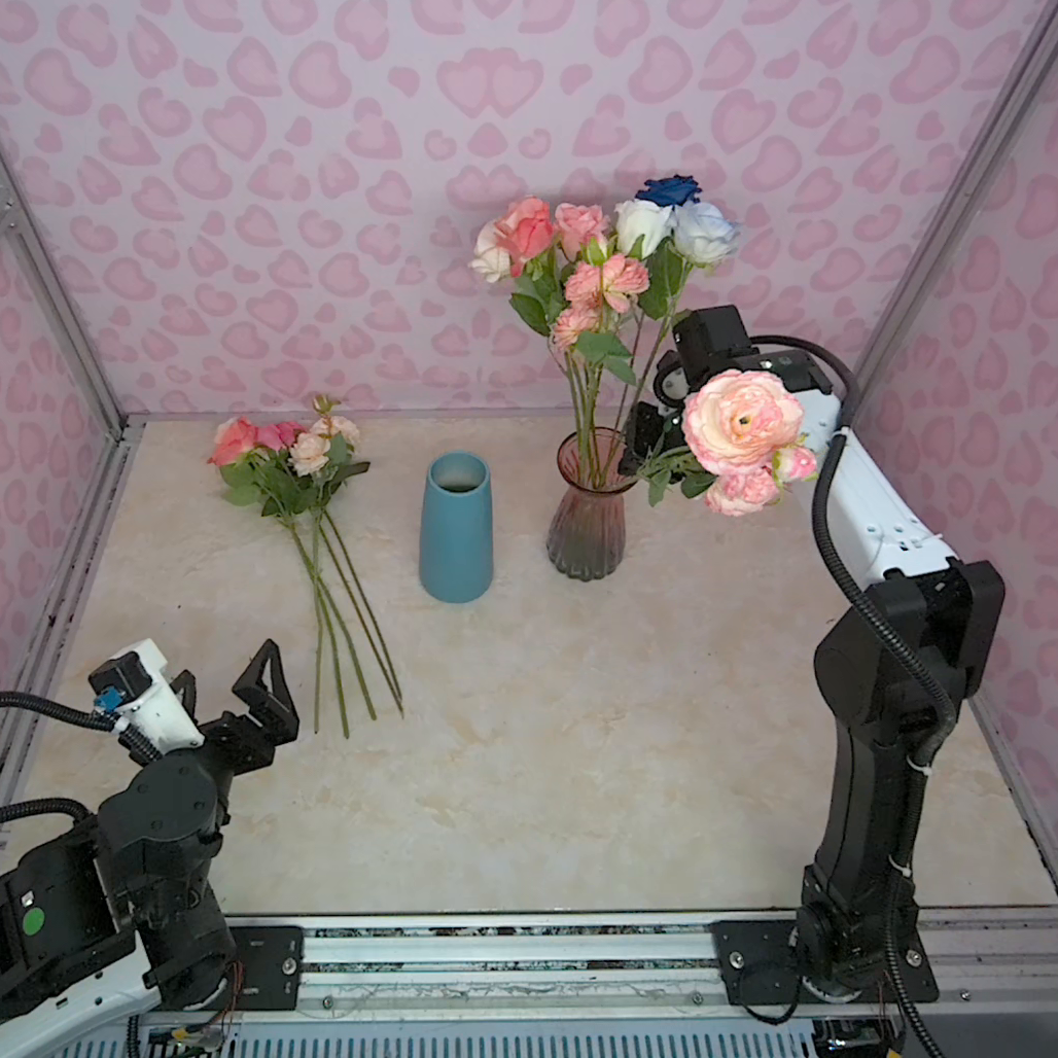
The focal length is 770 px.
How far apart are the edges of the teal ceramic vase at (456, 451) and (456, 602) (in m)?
0.23
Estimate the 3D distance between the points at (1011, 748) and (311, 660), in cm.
85.5
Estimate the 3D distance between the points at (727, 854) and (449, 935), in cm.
30.7
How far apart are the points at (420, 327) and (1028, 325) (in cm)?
76.2
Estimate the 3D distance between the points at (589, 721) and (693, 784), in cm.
13.1
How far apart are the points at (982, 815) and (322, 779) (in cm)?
72.9
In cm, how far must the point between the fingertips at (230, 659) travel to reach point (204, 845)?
20.7
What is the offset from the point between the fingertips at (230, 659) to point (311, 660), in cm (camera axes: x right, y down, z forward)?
3.2, 5.9, 24.8
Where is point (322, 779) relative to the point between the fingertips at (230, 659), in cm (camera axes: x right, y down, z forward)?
5.6, 17.8, 17.8
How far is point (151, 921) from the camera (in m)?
0.65
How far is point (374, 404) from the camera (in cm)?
126.0
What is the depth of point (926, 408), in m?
1.09
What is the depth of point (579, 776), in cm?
87.4
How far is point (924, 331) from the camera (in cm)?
108.5
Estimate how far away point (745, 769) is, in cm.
87.7
